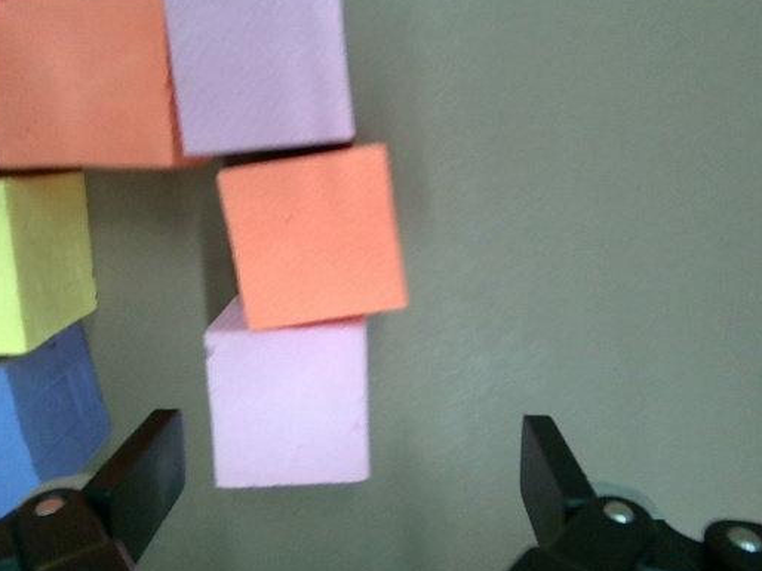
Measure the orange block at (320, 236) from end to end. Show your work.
Physical span ≈ 5.7 cm
Edges: (233, 250), (396, 225)
Apparent span = √((396 − 233)² + (250 − 225)²) = 165 px
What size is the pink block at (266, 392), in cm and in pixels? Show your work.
Physical span ≈ 5.6 cm
Edges: (209, 394), (366, 389)
Apparent span = √((366 − 209)² + (394 − 389)²) = 157 px
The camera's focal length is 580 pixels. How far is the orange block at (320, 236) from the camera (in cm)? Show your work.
Depth = focal length × physical span / apparent span = 580 × 5.7 / 165 = 20.0 cm
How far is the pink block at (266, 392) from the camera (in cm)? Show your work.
Depth = focal length × physical span / apparent span = 580 × 5.6 / 157 = 20.7 cm
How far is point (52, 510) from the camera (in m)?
0.10
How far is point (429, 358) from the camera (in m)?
0.28
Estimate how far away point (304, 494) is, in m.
0.28
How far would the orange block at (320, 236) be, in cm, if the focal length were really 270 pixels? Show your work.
Depth = focal length × physical span / apparent span = 270 × 5.7 / 165 = 9.3 cm
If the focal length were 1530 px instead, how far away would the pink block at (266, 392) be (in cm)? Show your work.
Depth = focal length × physical span / apparent span = 1530 × 5.6 / 157 = 54.6 cm
